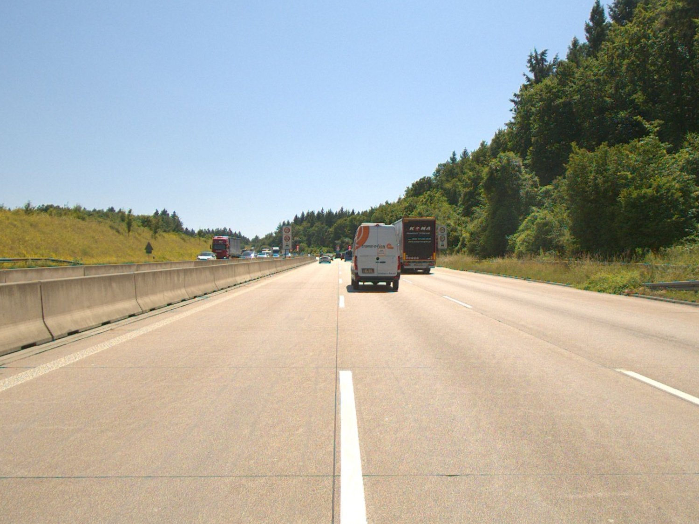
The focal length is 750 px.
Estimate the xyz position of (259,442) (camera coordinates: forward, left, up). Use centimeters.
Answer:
(613, 73, -139)

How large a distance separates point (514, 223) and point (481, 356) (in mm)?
61359

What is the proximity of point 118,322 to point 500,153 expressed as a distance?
2428 inches

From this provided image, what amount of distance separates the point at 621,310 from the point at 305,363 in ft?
41.0

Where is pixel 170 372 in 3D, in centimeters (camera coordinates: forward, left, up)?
(970, 229, -134)

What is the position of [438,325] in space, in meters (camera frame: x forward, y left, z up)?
(15.77, -1.87, -1.27)

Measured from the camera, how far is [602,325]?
1582 cm

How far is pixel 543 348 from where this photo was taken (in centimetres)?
1208

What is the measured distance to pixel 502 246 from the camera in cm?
7081

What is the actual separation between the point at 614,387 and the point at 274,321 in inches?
376

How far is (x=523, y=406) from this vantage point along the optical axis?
751 cm

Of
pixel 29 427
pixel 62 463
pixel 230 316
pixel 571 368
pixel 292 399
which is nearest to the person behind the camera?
pixel 62 463

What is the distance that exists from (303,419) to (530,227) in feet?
176

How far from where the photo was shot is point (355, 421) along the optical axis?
7.07 meters

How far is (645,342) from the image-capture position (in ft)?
42.5

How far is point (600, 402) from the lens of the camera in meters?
7.72

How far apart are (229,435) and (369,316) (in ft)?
39.1

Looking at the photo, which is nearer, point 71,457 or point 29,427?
point 71,457

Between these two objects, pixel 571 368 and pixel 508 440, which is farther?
pixel 571 368

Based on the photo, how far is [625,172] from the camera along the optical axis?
39.3 meters

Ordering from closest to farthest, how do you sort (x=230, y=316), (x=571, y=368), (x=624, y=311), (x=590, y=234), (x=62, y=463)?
(x=62, y=463) < (x=571, y=368) < (x=230, y=316) < (x=624, y=311) < (x=590, y=234)

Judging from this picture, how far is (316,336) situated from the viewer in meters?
13.9

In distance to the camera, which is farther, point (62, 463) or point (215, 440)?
point (215, 440)
